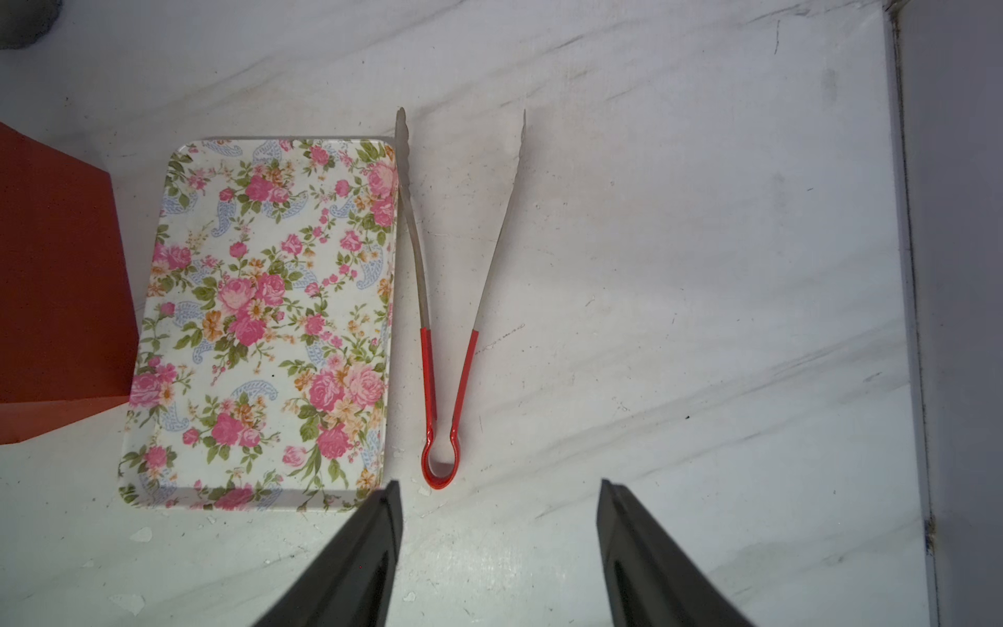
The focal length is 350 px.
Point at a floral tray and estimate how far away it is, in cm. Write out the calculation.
Location: (255, 423)
Edges: (248, 508), (269, 140)
Size in the image = √((269 − 248)² + (508 − 140)²) = 369 px
Actual size ≈ 30.1 cm
Depth = focal length × actual size ÷ size in the image = 350 × 30.1 ÷ 369 = 28.6 cm
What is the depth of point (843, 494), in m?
0.287
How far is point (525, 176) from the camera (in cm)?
33.4
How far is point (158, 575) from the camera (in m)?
0.284
